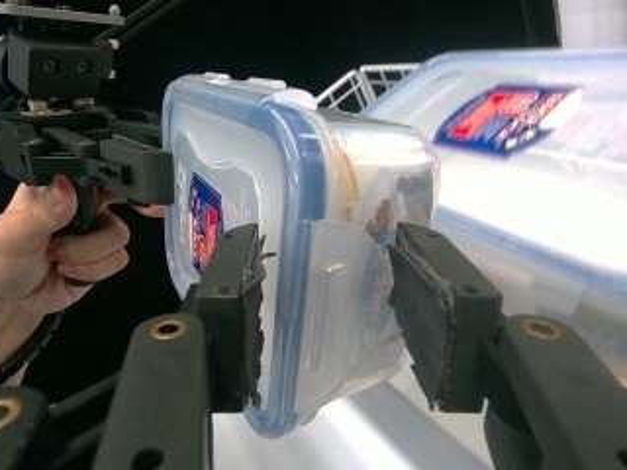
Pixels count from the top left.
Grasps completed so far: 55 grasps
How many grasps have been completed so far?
55 grasps
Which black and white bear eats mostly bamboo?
The giant panda
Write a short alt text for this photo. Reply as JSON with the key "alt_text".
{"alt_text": "Black gripper jaws holding a clear plastic container with a blue-edged lid, with a larger container behind it"}
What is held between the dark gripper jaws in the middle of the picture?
A clear plastic food container
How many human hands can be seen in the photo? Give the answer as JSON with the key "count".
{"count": 1}
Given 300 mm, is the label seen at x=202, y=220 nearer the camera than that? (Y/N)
Y.
